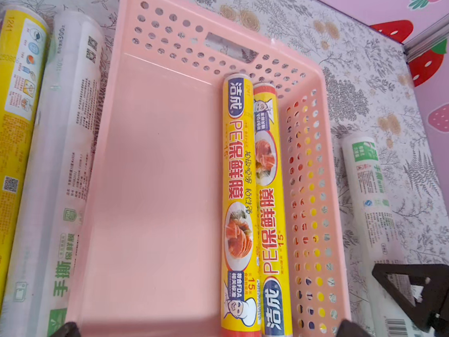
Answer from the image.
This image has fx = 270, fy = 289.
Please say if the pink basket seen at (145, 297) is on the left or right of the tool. left
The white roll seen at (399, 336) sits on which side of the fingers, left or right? right
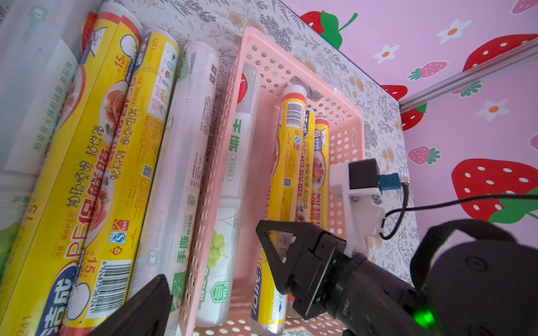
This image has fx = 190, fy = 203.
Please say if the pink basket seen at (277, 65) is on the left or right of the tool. right
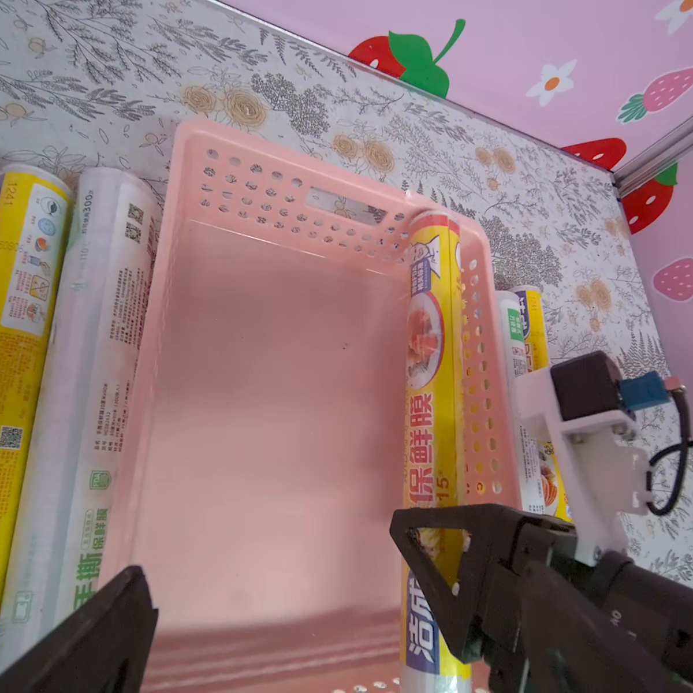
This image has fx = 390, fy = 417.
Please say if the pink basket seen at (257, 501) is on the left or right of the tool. left
